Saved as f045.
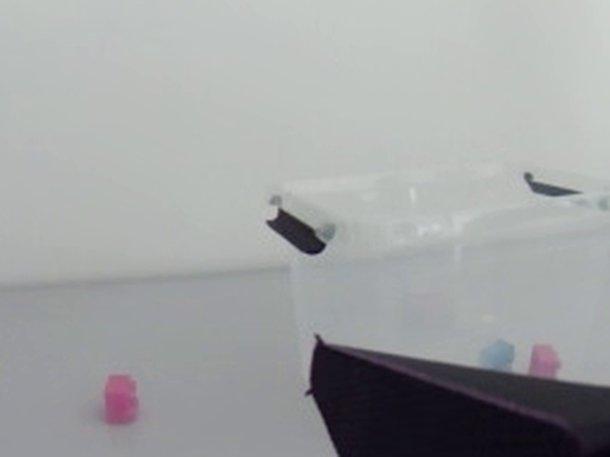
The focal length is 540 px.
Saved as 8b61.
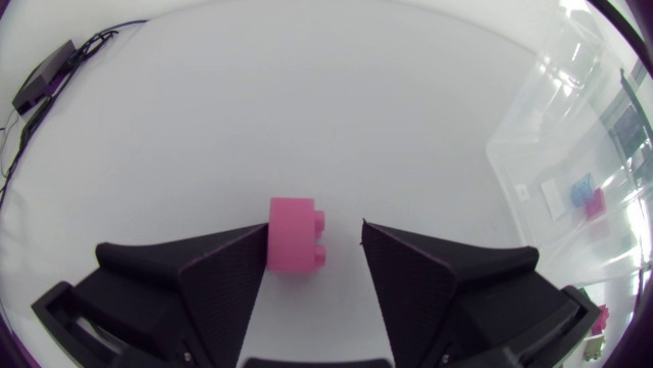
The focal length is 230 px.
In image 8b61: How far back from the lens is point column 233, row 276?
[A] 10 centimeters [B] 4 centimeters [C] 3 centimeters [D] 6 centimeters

[D] 6 centimeters

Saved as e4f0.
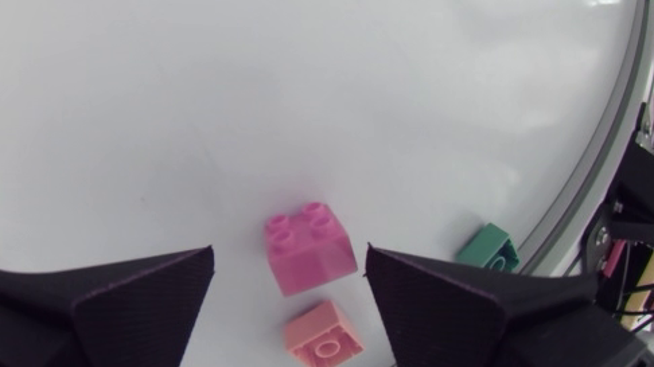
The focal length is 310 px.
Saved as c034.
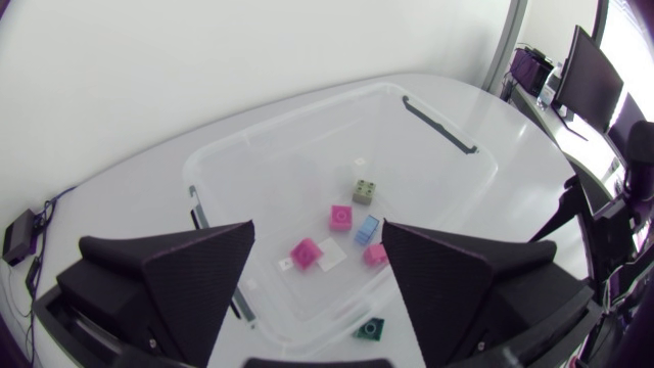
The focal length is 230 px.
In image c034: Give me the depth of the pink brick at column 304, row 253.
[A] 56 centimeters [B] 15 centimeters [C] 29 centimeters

[C] 29 centimeters

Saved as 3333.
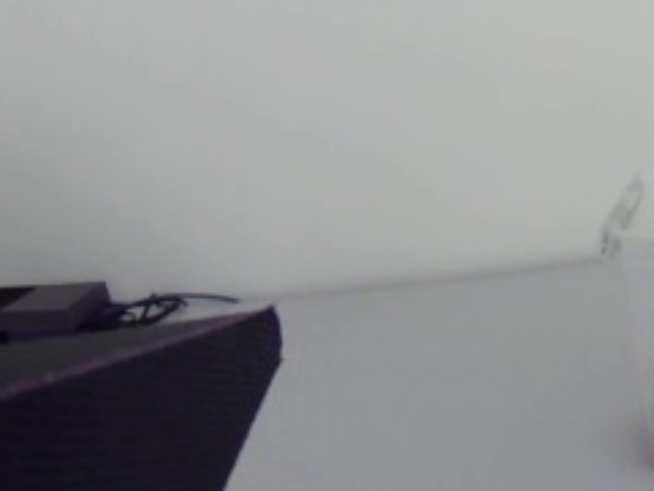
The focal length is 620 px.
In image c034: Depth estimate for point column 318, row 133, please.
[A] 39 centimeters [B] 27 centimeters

[B] 27 centimeters

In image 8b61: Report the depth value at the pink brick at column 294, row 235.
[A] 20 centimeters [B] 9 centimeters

[B] 9 centimeters

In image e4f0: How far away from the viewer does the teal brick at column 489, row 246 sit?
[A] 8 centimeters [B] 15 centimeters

[B] 15 centimeters

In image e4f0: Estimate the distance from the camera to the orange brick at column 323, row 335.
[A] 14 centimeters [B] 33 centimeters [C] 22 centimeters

[A] 14 centimeters

